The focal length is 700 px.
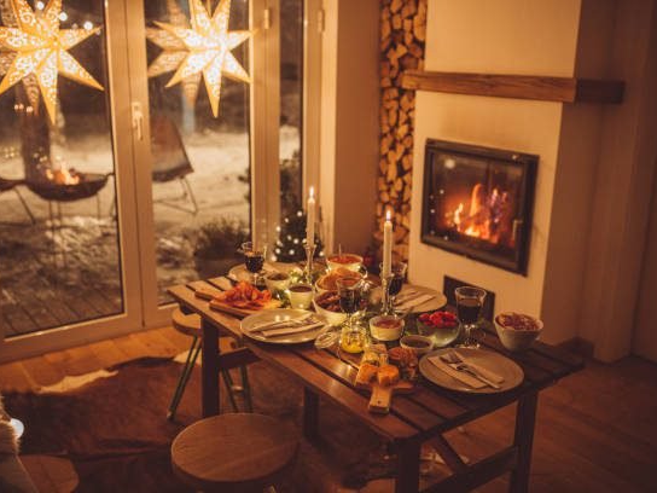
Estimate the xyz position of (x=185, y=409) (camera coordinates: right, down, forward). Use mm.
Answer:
(-646, 733, 3148)

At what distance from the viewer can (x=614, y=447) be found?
2.89m

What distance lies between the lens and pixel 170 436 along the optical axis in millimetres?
2925

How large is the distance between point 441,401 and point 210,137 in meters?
2.57

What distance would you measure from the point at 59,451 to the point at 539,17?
284cm

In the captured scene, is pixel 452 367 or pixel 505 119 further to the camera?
pixel 505 119

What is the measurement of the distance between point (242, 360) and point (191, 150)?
1606mm

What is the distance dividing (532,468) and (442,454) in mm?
672

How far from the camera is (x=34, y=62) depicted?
332cm

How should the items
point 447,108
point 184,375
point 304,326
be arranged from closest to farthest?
point 304,326 < point 184,375 < point 447,108

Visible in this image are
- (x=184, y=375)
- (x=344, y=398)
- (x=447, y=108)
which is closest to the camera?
(x=344, y=398)

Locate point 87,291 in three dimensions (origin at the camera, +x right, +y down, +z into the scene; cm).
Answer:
(-132, 25, 383)

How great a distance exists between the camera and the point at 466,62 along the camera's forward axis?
3.65 metres

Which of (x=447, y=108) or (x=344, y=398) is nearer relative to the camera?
(x=344, y=398)

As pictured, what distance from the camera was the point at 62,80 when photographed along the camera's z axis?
3448 mm

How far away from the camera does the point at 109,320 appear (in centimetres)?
386

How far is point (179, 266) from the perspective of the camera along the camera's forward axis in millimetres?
4131

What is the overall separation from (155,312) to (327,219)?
1231 mm

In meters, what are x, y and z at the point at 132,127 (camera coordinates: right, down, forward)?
(-1.03, -0.63, 3.68)

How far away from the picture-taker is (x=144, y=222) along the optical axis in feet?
12.5

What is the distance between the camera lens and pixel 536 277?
11.4ft

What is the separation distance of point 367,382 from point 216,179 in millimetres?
2446

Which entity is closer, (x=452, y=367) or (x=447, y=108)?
(x=452, y=367)
